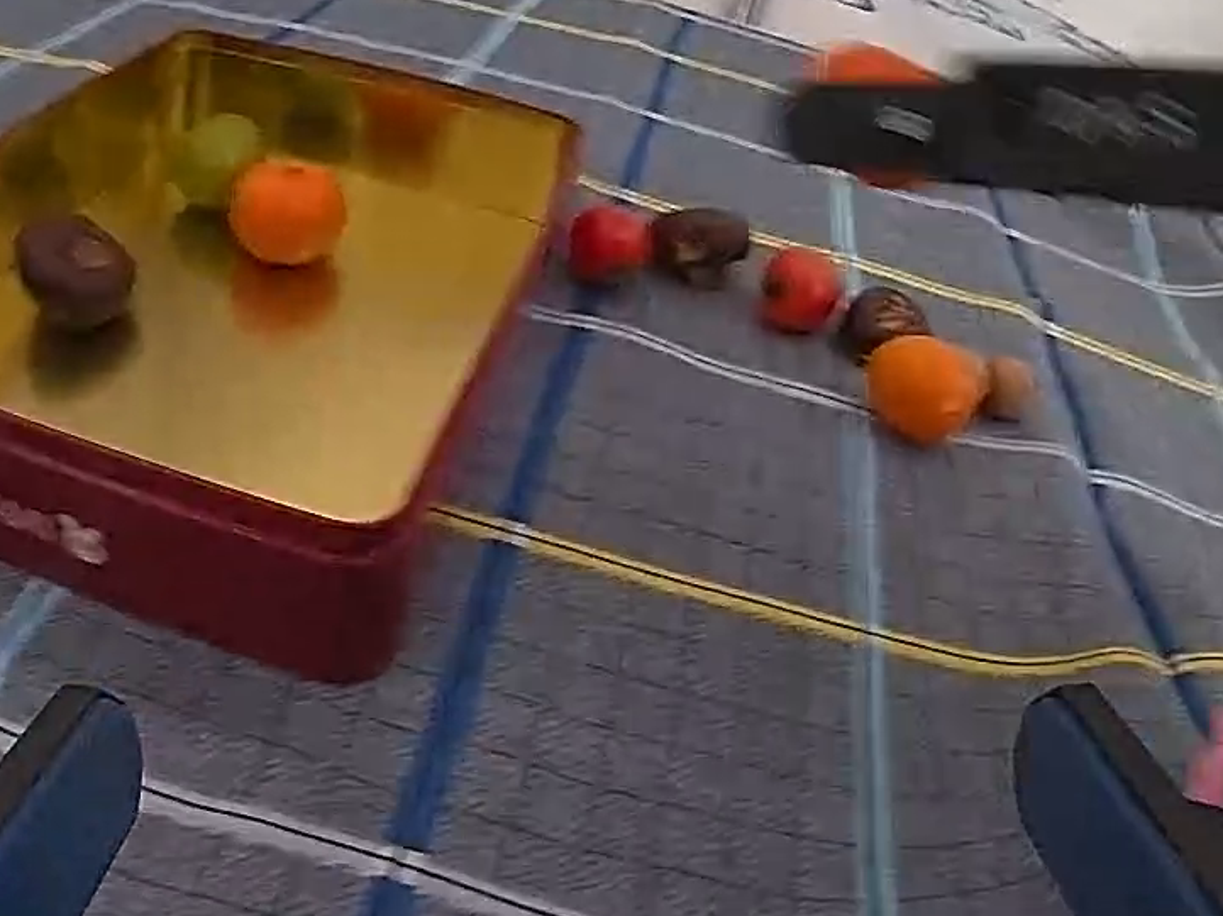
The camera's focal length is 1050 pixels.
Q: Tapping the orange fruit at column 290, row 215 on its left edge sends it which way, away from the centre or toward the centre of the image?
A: toward the centre
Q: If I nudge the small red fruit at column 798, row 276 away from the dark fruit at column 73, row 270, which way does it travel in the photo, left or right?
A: right
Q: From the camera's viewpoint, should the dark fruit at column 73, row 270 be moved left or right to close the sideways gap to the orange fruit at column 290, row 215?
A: right
